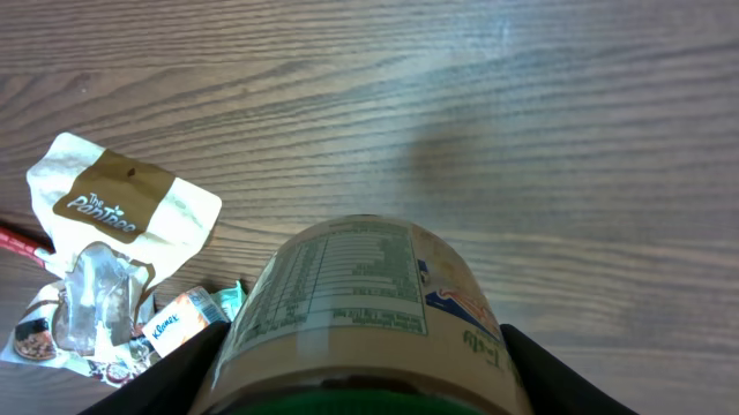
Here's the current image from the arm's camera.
[request] Distance of the point at column 352, row 323 from the lens? Roughly is fine. Write numbers in words.
[reply] sixty-five millimetres
[request] Seen from the camera, which is farther off, the point at column 510, row 306 or the point at column 519, row 82?
[reply] the point at column 510, row 306
[request] camera to the point at column 321, row 150 distance pls
Roughly is fine. Write numbers in words.
[reply] two hundred seventy-one millimetres
[request] Between the point at column 159, row 156 and the point at column 162, row 146, what's the distance? Roughly is fine. Write numbers in words.
[reply] eight millimetres
[request] Looking at this photo, what's the depth of the point at column 625, row 155? Roughly is fine. Write numbers in words.
[reply] two hundred thirty millimetres
[request] Depth to the point at column 159, row 156, please. Roughly is fine. Write numbers in words.
[reply] three hundred two millimetres
[request] Are the camera and the point at column 162, row 146 less than 500 millimetres apart? (yes/no)
[reply] yes
